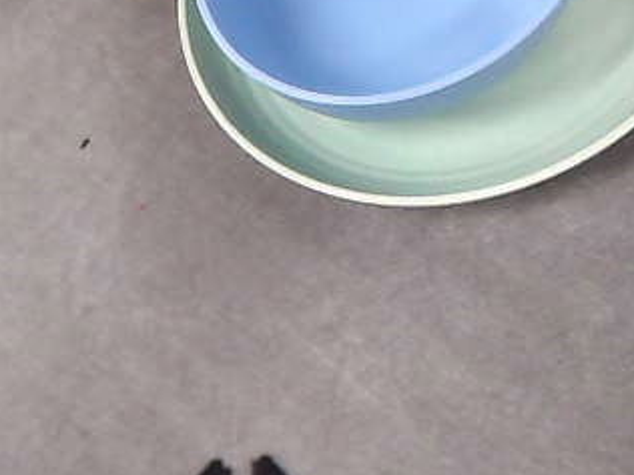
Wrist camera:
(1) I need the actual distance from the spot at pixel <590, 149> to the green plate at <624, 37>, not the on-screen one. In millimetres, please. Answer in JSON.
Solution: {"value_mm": 56}
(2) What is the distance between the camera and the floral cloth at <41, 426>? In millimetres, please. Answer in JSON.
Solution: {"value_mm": null}
